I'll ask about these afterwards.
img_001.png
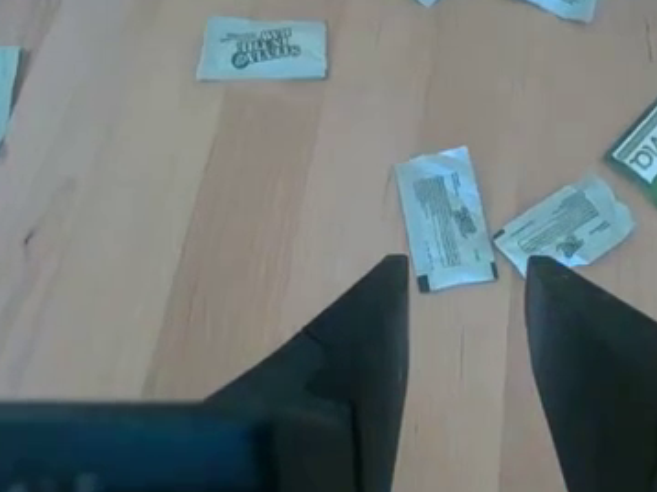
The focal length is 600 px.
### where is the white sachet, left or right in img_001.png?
Right

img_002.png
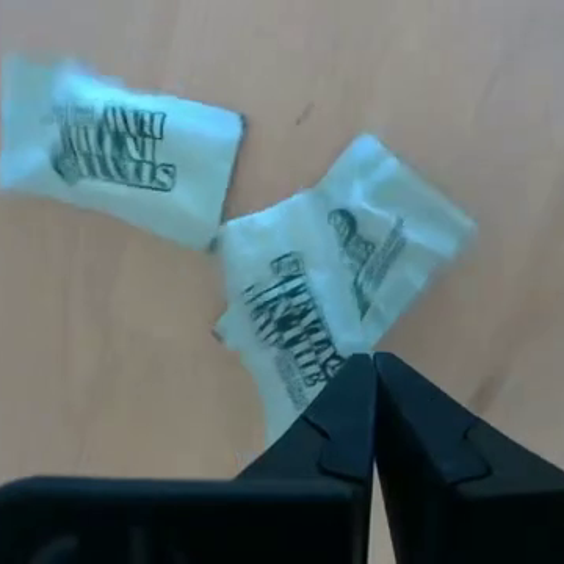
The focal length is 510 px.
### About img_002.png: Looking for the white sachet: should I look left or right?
Left

